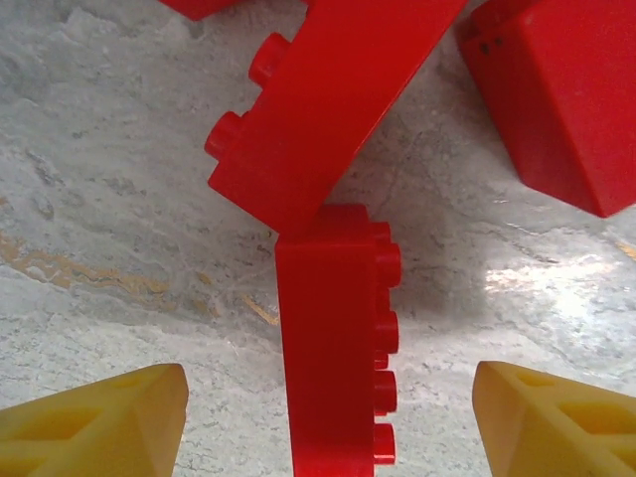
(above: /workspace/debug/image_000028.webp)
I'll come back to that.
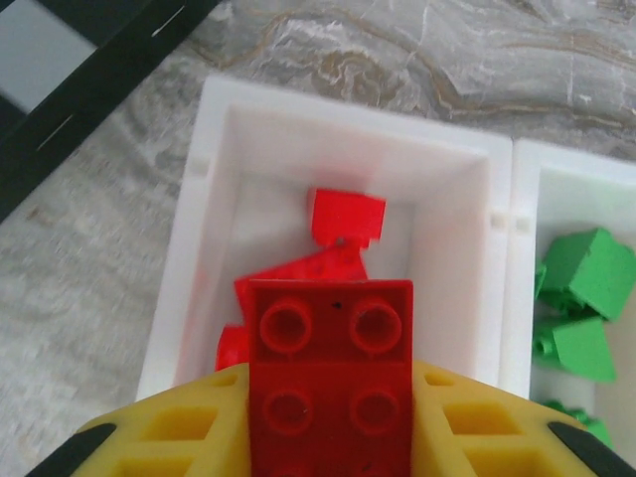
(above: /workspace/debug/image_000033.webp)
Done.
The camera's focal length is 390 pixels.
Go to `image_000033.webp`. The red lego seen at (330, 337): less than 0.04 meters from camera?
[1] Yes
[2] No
2
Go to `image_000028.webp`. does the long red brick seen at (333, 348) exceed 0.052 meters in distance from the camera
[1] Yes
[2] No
1
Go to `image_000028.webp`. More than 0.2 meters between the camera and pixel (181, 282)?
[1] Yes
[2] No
2
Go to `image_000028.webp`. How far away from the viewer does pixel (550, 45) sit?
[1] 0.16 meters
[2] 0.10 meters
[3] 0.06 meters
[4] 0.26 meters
3
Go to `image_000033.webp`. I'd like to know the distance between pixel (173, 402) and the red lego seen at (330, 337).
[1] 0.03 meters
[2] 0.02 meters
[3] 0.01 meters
1
